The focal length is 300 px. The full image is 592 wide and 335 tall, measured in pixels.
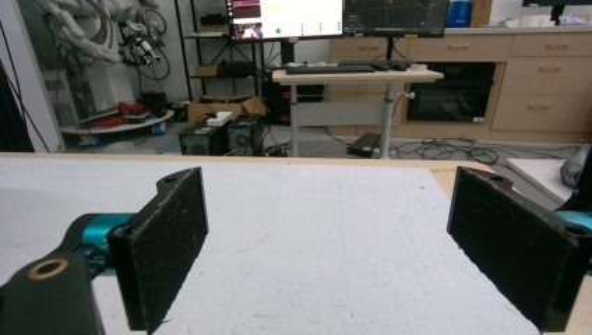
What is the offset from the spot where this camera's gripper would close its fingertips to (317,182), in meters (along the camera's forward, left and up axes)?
(0.284, -0.020, -0.013)

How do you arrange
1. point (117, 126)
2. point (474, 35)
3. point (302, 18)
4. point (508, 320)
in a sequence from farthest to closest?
point (117, 126) → point (474, 35) → point (302, 18) → point (508, 320)

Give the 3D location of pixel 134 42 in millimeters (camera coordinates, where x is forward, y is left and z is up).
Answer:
(2810, 1501, 1162)

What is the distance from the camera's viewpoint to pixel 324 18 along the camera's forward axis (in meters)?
1.667

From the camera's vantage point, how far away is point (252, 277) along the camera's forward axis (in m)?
0.242

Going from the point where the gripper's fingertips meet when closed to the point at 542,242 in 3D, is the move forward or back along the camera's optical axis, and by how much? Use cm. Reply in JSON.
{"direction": "back", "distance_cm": 4.4}

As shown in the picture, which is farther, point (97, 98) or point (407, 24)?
point (97, 98)

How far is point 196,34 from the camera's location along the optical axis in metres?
3.081

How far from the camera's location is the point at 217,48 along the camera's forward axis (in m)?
3.408

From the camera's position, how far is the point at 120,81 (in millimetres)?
2900

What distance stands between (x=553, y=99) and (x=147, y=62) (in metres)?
3.550

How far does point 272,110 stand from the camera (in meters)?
2.996

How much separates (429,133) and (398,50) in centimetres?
77.0

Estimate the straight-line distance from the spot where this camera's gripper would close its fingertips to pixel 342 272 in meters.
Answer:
0.157

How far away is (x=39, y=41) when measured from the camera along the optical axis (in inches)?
96.00

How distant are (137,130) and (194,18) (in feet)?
4.435

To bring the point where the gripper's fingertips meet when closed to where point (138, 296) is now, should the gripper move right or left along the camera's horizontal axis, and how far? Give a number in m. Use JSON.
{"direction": "left", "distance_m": 0.043}

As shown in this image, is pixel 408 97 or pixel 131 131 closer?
pixel 408 97

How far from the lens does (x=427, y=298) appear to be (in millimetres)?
218

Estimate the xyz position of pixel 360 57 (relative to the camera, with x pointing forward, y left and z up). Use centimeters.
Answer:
(251.5, -54.1, 90.7)

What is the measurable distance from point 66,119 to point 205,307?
3138 millimetres

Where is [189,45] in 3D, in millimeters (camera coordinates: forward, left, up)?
(3295, 1162, 1328)

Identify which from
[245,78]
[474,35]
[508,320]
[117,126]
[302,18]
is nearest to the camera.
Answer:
[508,320]

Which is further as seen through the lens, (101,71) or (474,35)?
(101,71)

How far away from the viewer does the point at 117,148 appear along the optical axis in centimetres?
254.3

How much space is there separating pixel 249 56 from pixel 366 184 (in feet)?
10.833

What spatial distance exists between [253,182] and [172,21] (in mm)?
3427
